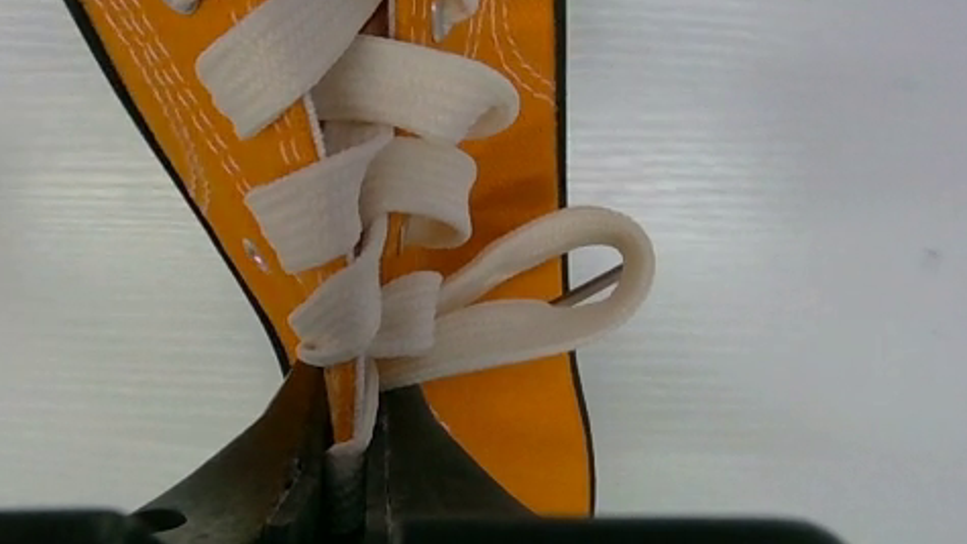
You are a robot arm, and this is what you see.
How far forward until the jaws are level with the shoe in centimetres? Leave out the unit.

0.9

L/R offset to the shoe from the tips in centimetres? Leave out the unit. Use signs: + is right.

-0.3

